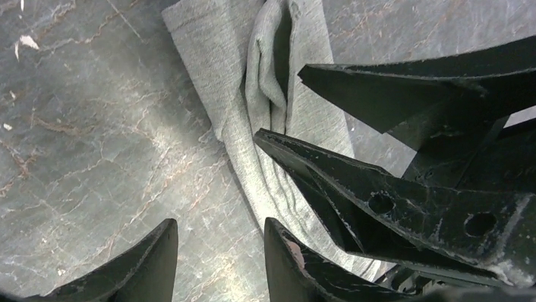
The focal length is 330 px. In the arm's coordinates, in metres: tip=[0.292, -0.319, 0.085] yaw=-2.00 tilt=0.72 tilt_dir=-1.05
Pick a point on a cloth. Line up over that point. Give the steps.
Cloth: at (246, 41)
Spot straight below the gripper: (167, 180)
Error right in the picture ~ 0.053 m
Error up in the picture ~ 0.085 m
Picture right, in the arm's axes = (cos(yaw), sin(yaw)) = (cos(-2.00), sin(-2.00)) = (-0.416, -0.909)
Picture up, in the arm's axes = (-sin(yaw), cos(yaw)) = (0.909, -0.416)
Move = error right * picture right + error up * picture up = 0.053 * (-0.416, -0.909) + 0.085 * (0.909, -0.416) = (0.055, -0.084) m
Goal = tip + move = (0.292, -0.319) + (0.055, -0.084) = (0.347, -0.403) m
Distance to move = sqrt(0.055**2 + (-0.084)**2) = 0.100 m
Lined up already (within 0.02 m)? 0.100 >= 0.02, so no
